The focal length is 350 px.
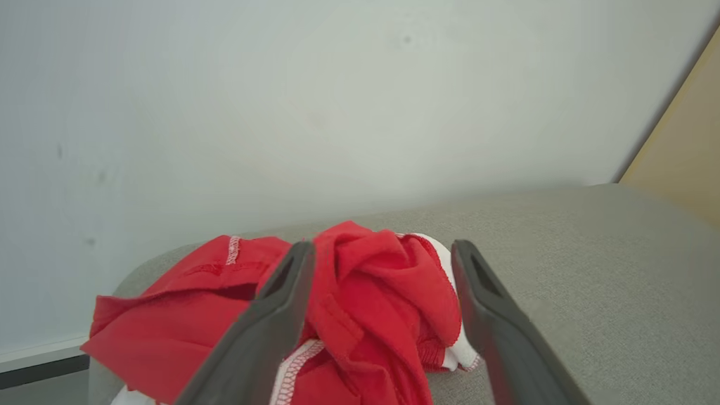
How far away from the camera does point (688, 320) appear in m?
0.31

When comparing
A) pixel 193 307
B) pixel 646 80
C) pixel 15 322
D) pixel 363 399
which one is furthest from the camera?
pixel 646 80

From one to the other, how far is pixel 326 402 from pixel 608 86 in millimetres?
743

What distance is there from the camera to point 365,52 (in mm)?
441

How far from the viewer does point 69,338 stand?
1.689ft

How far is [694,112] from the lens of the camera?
0.65 meters

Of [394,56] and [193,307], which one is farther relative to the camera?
[394,56]

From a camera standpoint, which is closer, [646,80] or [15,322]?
[15,322]

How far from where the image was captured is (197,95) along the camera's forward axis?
41.0 cm

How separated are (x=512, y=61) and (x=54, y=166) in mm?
596

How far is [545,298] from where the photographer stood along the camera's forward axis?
312mm

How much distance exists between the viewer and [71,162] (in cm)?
40.1

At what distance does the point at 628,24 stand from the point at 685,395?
0.58 metres

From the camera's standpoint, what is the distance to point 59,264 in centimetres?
45.6

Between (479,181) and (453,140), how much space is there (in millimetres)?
119

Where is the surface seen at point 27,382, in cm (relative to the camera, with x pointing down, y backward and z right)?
(26.2, -49.3, -48.8)

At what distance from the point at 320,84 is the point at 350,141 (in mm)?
90

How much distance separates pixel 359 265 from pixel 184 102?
33.9 centimetres

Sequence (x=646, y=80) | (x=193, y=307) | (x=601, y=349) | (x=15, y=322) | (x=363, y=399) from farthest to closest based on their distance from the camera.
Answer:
(x=646, y=80), (x=15, y=322), (x=601, y=349), (x=193, y=307), (x=363, y=399)

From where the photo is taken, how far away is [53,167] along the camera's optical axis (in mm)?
397

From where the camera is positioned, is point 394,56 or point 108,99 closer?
point 108,99

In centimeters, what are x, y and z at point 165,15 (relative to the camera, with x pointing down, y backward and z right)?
(-17.8, -36.1, -18.6)

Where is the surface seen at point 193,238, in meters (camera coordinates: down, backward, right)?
(0.051, -0.502, -0.235)
